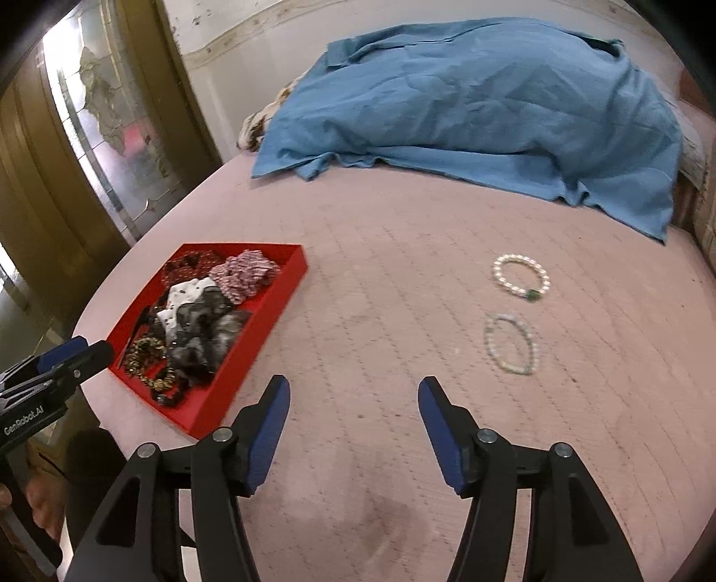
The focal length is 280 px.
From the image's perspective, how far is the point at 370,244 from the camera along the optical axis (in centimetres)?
34.5

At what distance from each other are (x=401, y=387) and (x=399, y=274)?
13.4 cm

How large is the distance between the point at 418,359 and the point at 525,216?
0.956ft

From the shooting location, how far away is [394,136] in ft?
1.541

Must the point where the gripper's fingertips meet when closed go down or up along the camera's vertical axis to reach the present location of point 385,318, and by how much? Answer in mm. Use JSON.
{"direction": "up", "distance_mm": 27}

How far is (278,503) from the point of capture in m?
0.165

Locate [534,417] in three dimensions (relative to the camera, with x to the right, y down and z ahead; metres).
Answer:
(0.147, 0.088, 0.173)

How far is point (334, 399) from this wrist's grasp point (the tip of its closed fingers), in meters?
0.100

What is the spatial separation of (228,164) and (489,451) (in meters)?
0.968

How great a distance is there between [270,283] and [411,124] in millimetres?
406

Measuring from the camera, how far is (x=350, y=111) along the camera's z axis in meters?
0.467

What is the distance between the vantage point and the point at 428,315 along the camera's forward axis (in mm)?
260

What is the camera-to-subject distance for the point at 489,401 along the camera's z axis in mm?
193

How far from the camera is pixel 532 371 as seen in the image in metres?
0.199

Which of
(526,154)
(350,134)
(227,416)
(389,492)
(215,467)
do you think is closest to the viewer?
(215,467)

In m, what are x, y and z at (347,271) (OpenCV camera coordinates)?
(-0.007, -0.043, 0.319)

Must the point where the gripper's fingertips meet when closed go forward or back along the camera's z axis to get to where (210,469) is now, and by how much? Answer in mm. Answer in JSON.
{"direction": "back", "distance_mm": 73}

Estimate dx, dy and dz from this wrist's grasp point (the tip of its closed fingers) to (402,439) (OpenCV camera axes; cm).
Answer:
(3.6, 6.2, 5.8)

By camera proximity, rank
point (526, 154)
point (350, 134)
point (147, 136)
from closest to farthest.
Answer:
1. point (526, 154)
2. point (350, 134)
3. point (147, 136)

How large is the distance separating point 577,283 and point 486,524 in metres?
0.320

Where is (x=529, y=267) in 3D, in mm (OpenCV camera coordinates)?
(209, -49, 275)

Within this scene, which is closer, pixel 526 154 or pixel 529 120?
pixel 529 120

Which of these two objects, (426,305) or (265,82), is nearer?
(426,305)

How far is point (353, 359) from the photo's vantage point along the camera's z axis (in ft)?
0.795

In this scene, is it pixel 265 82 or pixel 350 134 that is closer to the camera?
pixel 350 134

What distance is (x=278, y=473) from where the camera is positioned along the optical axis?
18.1 cm

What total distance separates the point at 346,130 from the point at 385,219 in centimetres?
28.5
